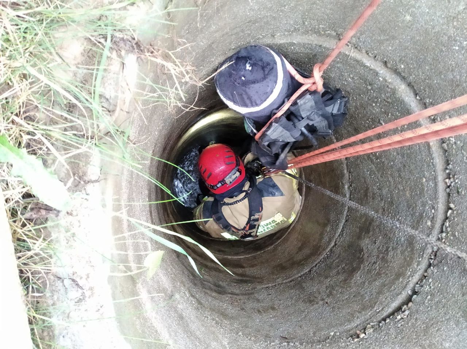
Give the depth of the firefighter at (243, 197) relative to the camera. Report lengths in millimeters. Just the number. 2204
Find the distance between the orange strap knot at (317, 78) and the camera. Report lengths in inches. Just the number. 60.6
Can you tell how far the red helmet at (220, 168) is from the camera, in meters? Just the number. 2.212
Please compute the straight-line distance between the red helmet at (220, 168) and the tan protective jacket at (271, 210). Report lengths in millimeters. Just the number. 359
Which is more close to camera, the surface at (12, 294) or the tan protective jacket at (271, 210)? surface at (12, 294)
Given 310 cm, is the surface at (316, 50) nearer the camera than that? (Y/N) Y
